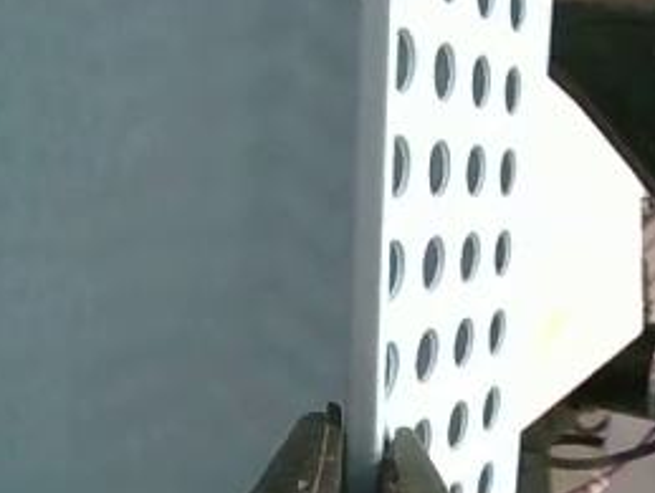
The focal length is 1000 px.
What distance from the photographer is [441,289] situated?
14.7cm

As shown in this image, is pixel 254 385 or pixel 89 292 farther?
pixel 89 292

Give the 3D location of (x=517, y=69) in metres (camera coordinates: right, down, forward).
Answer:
(0.032, -0.030, 0.167)

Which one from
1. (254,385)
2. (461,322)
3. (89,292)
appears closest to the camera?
(461,322)

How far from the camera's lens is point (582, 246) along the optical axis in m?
0.453

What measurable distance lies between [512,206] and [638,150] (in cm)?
8.4

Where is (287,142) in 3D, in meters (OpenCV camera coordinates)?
(-0.008, -0.022, 0.211)

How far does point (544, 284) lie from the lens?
42.9cm

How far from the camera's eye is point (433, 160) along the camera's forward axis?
143 millimetres

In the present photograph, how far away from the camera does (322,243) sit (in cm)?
20.7

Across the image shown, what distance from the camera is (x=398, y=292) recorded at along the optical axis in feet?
0.445

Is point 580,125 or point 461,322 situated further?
point 580,125

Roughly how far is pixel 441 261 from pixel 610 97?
0.111 metres

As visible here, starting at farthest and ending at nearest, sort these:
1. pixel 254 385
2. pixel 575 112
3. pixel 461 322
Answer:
pixel 575 112, pixel 254 385, pixel 461 322

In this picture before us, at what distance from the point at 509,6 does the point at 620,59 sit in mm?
81

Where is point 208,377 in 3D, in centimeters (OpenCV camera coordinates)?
(-2.7, 3.0, 22.4)

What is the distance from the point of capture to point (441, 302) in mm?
148

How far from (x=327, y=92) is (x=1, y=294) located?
0.352ft

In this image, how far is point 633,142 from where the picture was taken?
240mm

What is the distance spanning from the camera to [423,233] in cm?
14.1

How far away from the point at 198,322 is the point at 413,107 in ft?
0.339

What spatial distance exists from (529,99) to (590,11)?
0.069 metres
